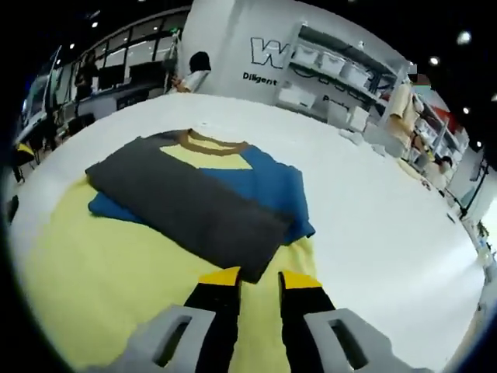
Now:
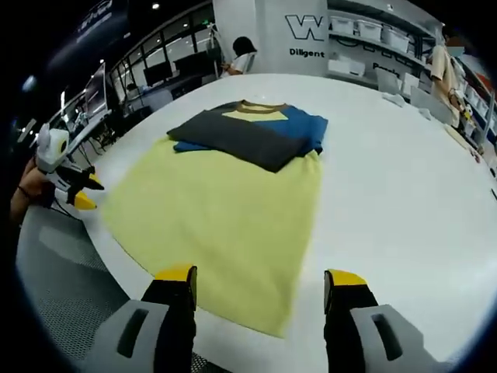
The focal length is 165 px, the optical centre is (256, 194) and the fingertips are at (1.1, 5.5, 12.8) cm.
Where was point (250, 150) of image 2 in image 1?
[202, 234]
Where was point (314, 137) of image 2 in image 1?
[301, 211]
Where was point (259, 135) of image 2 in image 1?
[213, 198]
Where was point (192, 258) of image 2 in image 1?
out of view
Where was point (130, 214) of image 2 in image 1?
out of view
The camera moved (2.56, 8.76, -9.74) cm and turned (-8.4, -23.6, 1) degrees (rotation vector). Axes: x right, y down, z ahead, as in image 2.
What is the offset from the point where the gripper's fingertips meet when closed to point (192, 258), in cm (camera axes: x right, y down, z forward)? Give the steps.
In image 1: out of view, so can't triangulate
Estimated depth ~ 15.3 cm
Right of the camera ~ -6.7 cm
Down from the camera ~ 6.6 cm
From the fingertips = (right, down, depth) - fingertips = (-6.7, 6.6, 15.3) - (1.1, 5.5, 12.8) = (-7.8, 1.1, 2.5) cm
Would closing now pinch that exact spot? no
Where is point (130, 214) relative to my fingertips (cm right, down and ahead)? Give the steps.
In image 1: out of view, so can't triangulate
Estimated depth ~ 20.1 cm
Right of the camera ~ -19.8 cm
Down from the camera ~ 3.0 cm
From the fingertips = (right, down, depth) - fingertips = (-19.8, 3.0, 20.1) - (1.1, 5.5, 12.8) = (-20.9, -2.5, 7.3) cm
Would closing now pinch that exact spot? no
